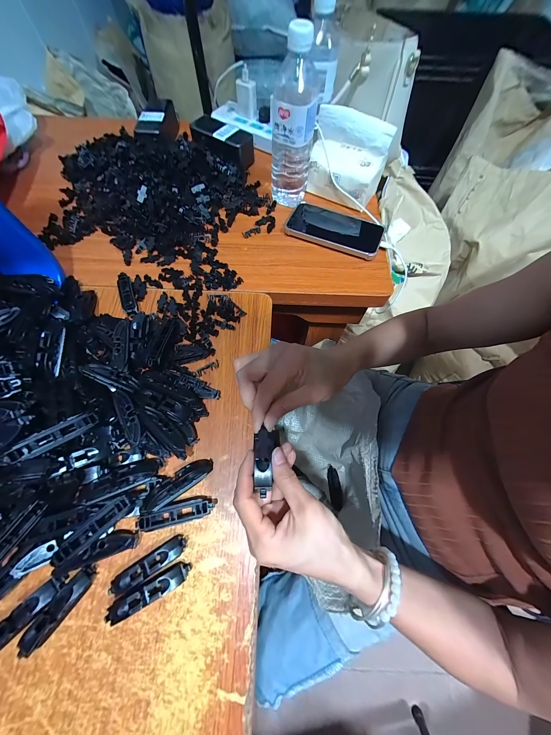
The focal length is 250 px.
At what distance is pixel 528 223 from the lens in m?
0.679

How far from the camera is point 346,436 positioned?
0.474 metres

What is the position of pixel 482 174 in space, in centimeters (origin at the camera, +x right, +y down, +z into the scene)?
(59.5, -55.6, 72.8)

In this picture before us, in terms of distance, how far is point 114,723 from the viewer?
0.223m

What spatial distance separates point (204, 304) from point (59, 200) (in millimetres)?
372

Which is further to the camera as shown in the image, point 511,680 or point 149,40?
point 149,40

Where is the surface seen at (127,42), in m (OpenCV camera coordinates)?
(-0.684, -1.500, 1.168)

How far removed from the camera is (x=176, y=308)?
0.383 metres

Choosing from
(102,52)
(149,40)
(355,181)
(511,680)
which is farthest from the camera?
(102,52)

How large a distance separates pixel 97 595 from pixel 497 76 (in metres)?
1.456

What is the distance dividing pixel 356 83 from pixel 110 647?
826 mm

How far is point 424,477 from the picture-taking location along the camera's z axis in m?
0.306

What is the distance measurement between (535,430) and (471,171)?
0.899 m

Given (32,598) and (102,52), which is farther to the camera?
(102,52)

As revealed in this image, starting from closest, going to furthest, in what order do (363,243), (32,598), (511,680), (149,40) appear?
(511,680) → (32,598) → (363,243) → (149,40)

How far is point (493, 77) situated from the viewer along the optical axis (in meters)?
0.749

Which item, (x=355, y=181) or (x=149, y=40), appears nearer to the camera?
(x=355, y=181)

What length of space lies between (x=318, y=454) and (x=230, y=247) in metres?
0.461

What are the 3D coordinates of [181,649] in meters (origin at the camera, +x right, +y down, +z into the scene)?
(-0.090, 0.270, 0.243)

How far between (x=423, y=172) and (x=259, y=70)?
2.986 feet

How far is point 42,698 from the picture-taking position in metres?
0.229

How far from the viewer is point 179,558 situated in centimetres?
26.8

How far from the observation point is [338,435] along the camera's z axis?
19.22 inches
